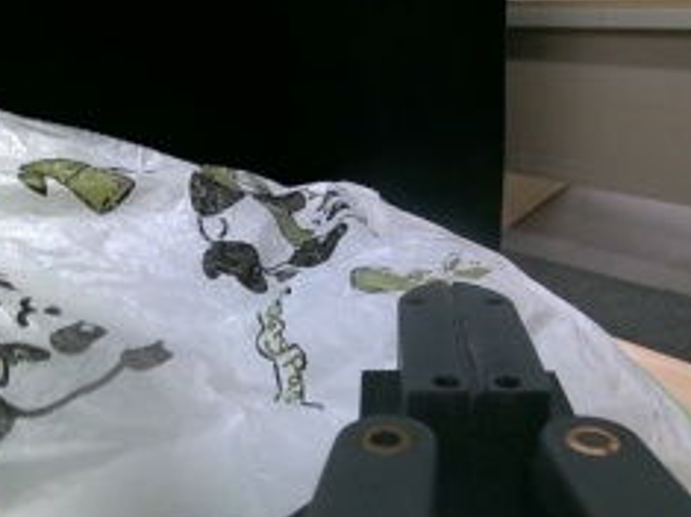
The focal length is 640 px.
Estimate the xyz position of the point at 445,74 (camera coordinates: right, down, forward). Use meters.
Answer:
(0.239, -0.432, 1.518)

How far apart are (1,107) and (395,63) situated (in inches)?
34.03

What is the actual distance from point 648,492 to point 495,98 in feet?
4.874

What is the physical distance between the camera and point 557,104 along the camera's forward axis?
1.705m

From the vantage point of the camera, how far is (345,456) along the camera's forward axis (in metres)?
0.067

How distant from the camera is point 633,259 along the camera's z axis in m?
1.840

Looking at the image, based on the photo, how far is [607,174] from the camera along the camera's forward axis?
1.686 metres

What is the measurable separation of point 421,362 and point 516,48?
179.6 centimetres

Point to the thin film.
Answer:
(66, 386)

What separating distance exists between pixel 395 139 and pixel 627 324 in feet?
2.554

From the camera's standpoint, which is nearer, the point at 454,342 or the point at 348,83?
the point at 454,342

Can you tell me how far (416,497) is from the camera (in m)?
0.060

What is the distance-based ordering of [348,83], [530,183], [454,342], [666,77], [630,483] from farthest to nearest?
1. [530,183]
2. [348,83]
3. [666,77]
4. [454,342]
5. [630,483]

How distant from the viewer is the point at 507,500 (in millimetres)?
80

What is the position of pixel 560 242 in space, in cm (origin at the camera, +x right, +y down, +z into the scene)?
(69.0, -5.2, 200.7)

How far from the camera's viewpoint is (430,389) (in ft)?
0.258

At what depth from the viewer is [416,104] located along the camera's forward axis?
161.7 cm

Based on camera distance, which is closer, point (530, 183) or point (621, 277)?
point (621, 277)
